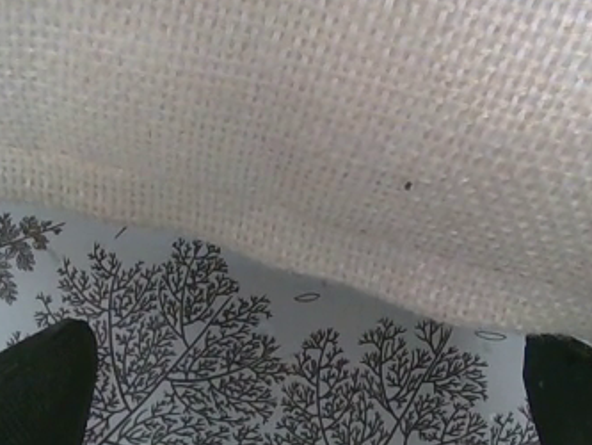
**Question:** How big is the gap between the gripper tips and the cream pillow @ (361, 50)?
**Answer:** 86 mm

